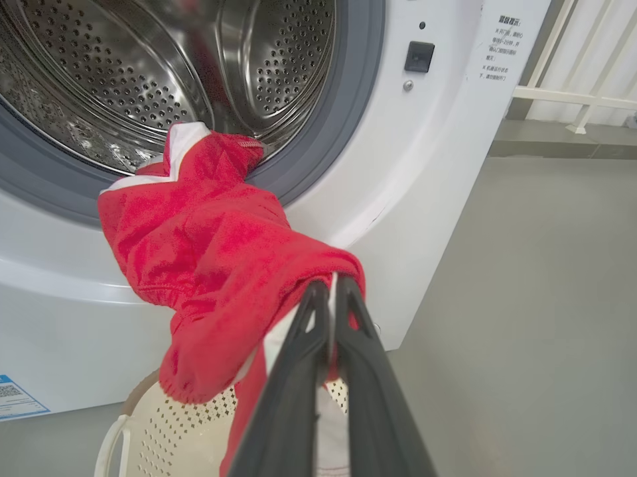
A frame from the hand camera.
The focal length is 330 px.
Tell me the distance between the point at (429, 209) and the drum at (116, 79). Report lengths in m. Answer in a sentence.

The direct distance between the point at (429, 209) and the drum at (116, 79) works out to 0.522m.

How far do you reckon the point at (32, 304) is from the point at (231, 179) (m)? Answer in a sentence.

Measured in 3D, the distance from the point at (32, 304) to the point at (231, 179) is 0.216m.

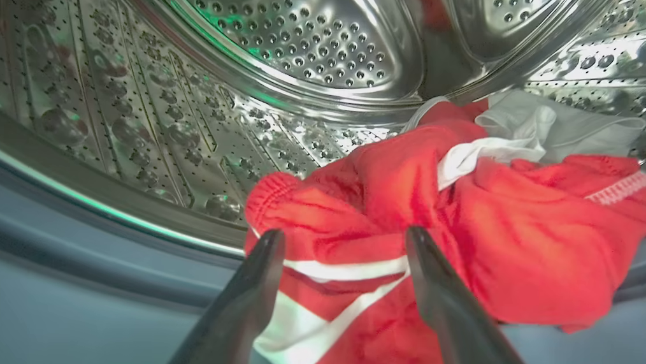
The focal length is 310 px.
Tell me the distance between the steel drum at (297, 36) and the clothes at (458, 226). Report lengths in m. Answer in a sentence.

The direct distance between the steel drum at (297, 36) and the clothes at (458, 226) works out to 0.307m.

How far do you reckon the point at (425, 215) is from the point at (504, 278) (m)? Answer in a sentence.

Measured in 3D, the distance from the point at (425, 215) to the point at (504, 278) is 0.039m.

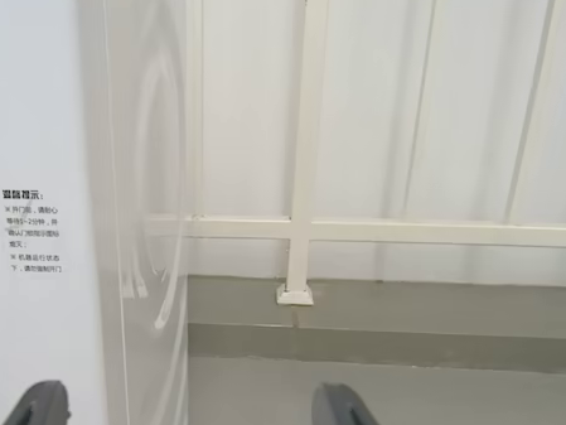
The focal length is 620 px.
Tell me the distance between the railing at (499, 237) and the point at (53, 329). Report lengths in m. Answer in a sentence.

The direct distance between the railing at (499, 237) and the point at (53, 329) works out to 1.086m.

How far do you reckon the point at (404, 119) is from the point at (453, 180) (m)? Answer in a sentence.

Measured in 3D, the distance from the point at (404, 119) to the point at (453, 180) is 0.157m.

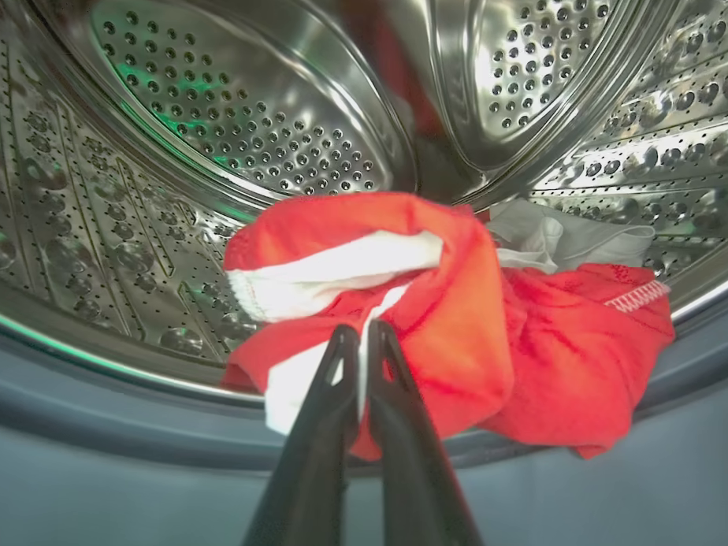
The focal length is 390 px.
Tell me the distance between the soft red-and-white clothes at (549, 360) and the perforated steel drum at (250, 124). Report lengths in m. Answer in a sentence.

The direct distance between the soft red-and-white clothes at (549, 360) and the perforated steel drum at (250, 124) works out to 0.339m.

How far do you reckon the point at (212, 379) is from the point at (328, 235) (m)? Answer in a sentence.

Measured in 3D, the distance from the point at (212, 379) to the point at (328, 235) is 0.085m.

